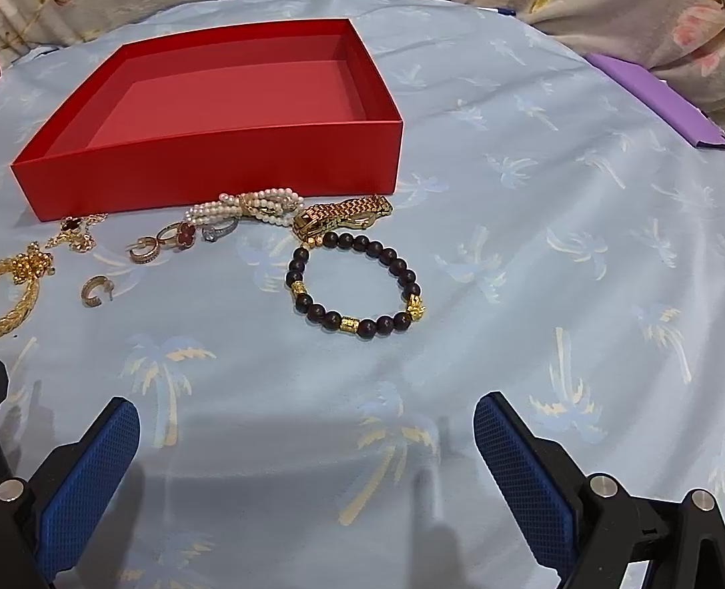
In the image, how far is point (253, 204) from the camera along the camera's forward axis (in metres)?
0.215

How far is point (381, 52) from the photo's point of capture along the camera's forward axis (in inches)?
15.86

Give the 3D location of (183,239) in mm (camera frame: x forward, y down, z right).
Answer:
(204, -29, -95)

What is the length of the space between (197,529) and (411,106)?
0.337 meters

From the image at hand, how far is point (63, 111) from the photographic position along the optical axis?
0.754 feet

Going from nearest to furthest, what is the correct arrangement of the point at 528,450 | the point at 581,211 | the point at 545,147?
1. the point at 528,450
2. the point at 581,211
3. the point at 545,147

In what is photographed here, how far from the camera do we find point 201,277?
0.196 m

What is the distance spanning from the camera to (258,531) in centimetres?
12.4

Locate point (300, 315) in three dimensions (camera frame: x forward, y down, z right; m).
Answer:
(0.186, 0.010, -0.028)

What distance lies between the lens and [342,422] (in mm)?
155

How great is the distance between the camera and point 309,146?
21.3 centimetres

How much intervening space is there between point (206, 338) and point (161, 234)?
79mm

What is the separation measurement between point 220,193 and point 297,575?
0.657 ft

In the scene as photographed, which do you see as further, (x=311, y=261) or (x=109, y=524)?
(x=311, y=261)

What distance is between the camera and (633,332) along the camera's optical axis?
7.54 inches

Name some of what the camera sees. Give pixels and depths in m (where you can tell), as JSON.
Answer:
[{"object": "knotted pearl strand", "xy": [250, 205]}, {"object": "gold watch-style link bracelet", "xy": [343, 214]}, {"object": "red box", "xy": [212, 165], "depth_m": 0.212}, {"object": "dark bead bracelet", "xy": [356, 285]}]

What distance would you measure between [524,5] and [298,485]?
28.54 inches
